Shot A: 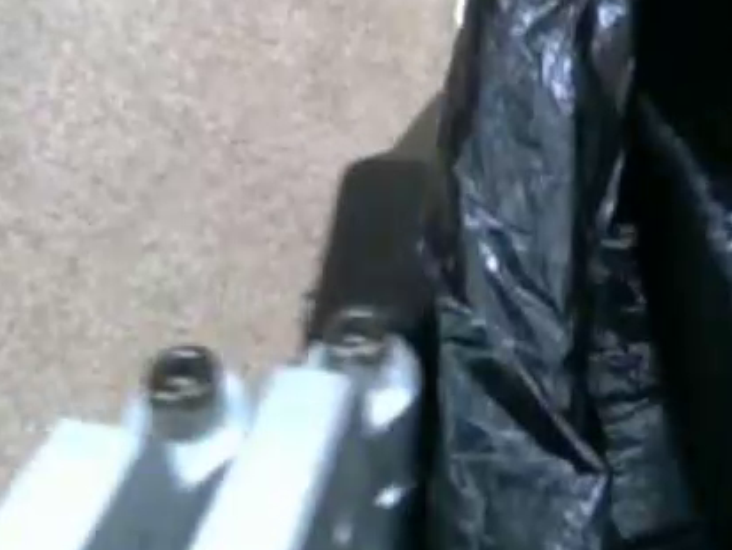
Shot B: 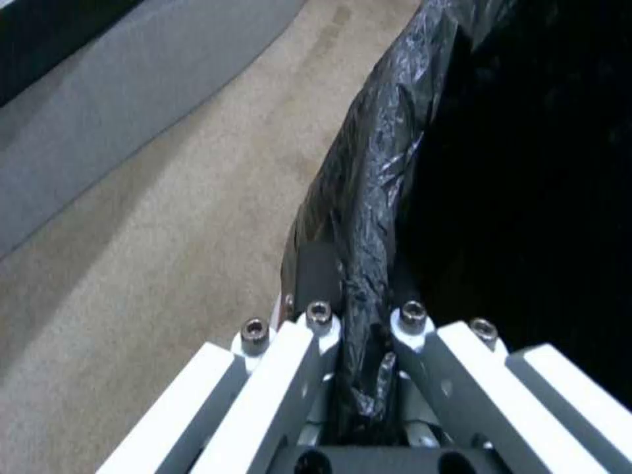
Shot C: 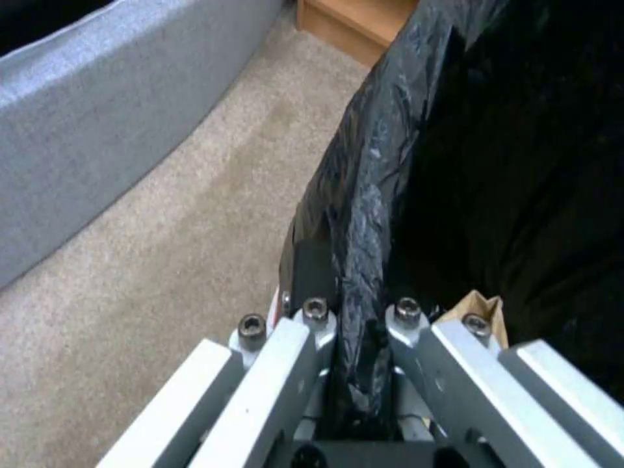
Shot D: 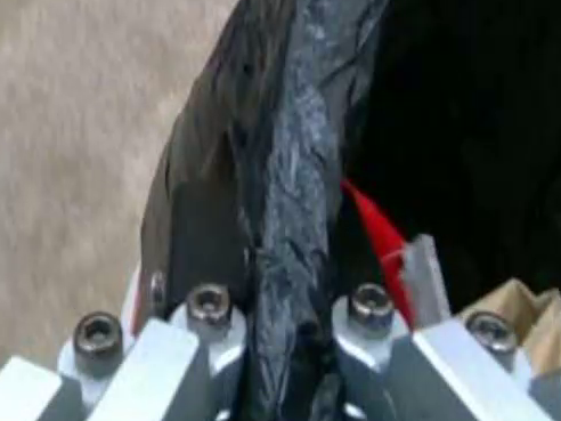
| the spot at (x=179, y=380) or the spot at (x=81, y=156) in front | spot at (x=179, y=380) |
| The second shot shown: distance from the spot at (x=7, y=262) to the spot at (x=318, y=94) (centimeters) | 61.0 |
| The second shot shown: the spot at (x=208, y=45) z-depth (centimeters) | 61.8 |
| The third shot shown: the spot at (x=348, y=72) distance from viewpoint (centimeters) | 69.5 |
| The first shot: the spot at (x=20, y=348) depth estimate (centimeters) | 32.5 |
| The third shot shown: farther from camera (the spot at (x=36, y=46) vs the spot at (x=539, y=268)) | spot at (x=36, y=46) |
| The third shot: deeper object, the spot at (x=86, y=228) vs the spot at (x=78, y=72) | spot at (x=86, y=228) |
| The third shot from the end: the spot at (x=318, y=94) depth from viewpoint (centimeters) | 75.4 |
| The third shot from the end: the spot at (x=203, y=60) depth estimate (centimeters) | 62.6 |
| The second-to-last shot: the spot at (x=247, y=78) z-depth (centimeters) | 63.7 |
